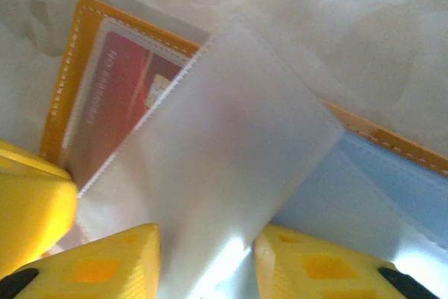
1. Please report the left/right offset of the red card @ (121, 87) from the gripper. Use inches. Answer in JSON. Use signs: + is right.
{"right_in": -1.2}
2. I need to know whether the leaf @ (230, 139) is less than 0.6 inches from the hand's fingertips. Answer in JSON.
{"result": false}
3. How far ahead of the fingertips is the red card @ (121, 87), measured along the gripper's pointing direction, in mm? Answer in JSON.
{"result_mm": 29}
